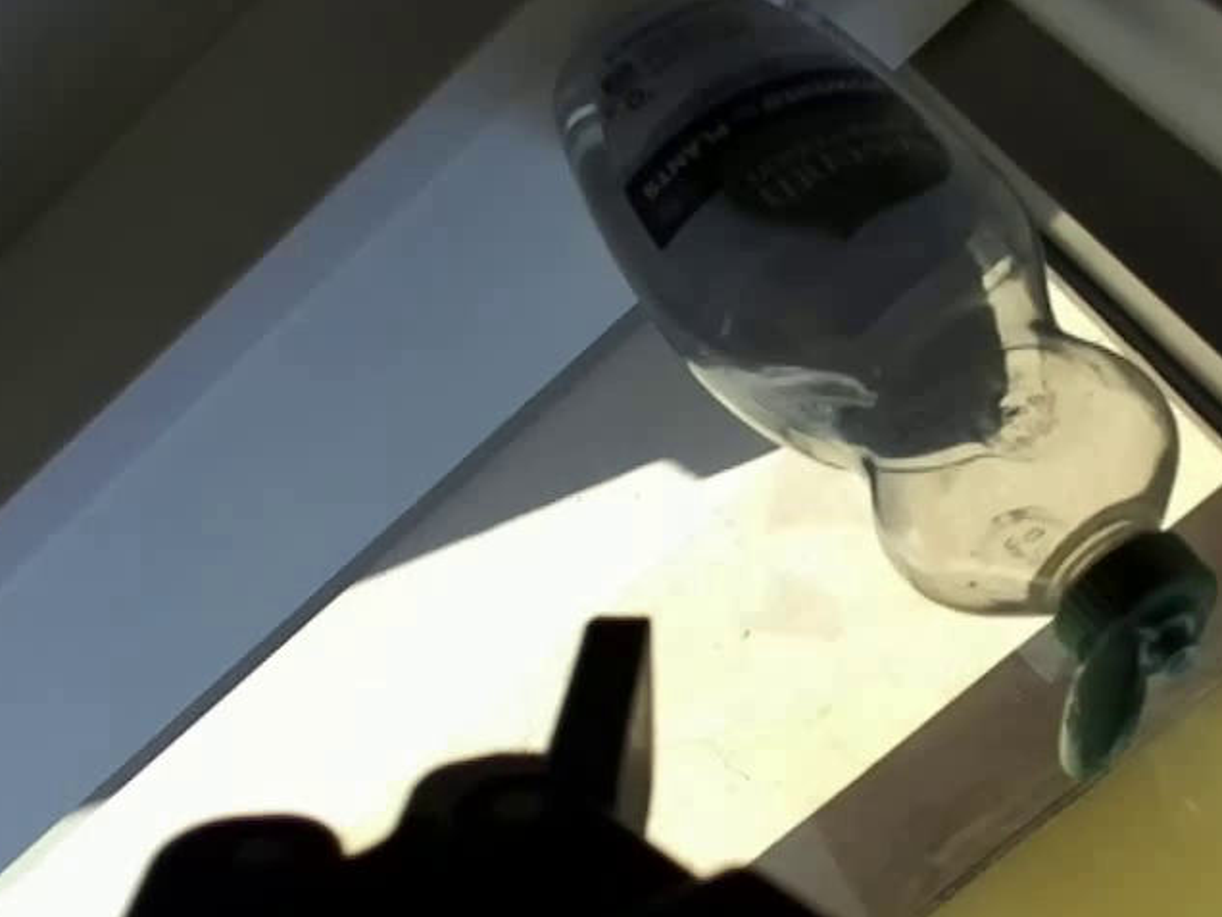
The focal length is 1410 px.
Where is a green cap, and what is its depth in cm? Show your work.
Pixel: (1144, 598)
Opposite edges: (1059, 605), (1151, 677)
Size in pixels = √((1151 - 1059)² + (677 - 605)²) = 117 px
Actual size ≈ 2.2 cm
Distance = focal length × actual size / size in pixels = 1410 × 2.2 / 117 = 26.5 cm
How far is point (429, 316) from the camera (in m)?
0.409
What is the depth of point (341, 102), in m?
0.378
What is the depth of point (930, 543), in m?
0.293
